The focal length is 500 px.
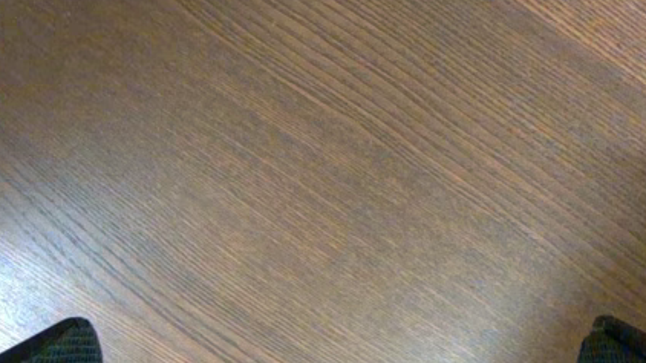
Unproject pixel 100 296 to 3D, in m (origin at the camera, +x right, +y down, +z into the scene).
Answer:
(-0.137, 0.071, 0.316)

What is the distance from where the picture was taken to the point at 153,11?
0.948 feet

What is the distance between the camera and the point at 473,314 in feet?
0.95

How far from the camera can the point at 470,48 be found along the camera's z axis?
0.885ft

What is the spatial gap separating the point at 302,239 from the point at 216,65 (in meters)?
0.11

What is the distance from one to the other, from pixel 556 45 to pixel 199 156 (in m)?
0.21

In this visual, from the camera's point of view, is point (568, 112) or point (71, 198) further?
point (71, 198)

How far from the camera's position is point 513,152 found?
27.4 centimetres

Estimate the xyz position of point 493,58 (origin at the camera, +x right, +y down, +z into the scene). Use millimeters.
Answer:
(95, -68, 269)

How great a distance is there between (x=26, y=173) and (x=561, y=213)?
319 mm

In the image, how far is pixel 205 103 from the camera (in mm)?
292

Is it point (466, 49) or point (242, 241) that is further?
point (242, 241)

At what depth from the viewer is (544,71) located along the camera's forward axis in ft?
0.87

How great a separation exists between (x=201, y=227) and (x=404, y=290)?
0.13 metres

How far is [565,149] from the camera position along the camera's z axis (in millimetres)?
270

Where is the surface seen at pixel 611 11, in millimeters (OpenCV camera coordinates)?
(157, -92, 258)

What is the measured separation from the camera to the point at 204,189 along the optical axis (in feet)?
0.98

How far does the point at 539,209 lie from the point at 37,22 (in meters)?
0.31

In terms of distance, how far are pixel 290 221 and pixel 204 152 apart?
65mm

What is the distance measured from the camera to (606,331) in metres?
0.09

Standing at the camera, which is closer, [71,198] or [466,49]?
[466,49]
